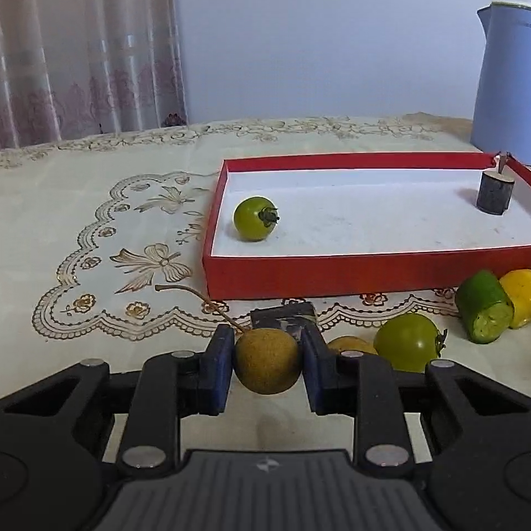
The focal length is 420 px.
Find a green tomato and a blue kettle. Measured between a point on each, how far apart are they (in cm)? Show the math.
Green tomato: pixel (256, 218), depth ≈ 31.7 cm
Blue kettle: pixel (524, 116), depth ≈ 47.7 cm
Gap across the image ≈ 39.3 cm
Depth gap = 47.7 − 31.7 = 16.0 cm
Straight-line distance = √(gap across the image² + depth gap²) = √(39.3² + 16.0²) = 42.4 cm
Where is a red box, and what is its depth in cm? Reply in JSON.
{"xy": [262, 273], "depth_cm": 25.9}
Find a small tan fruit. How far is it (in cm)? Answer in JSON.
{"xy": [268, 355], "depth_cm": 12.6}
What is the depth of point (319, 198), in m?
0.396
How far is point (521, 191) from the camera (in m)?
0.376
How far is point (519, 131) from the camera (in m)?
0.487
